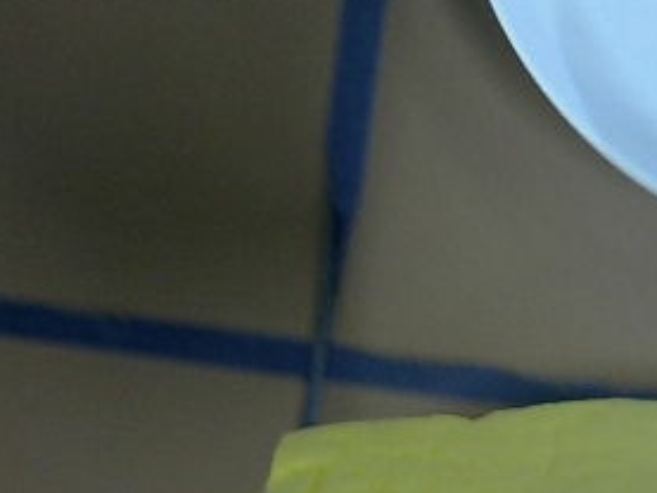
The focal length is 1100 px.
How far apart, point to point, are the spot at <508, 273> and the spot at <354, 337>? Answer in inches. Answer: 1.6 in
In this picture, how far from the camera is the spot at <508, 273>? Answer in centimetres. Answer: 25.6 cm
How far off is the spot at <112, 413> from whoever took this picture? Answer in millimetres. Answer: 279 mm
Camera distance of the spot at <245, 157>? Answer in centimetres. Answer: 25.9 cm
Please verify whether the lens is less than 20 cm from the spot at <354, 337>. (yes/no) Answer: no
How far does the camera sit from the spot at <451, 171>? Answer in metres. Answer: 0.252 m
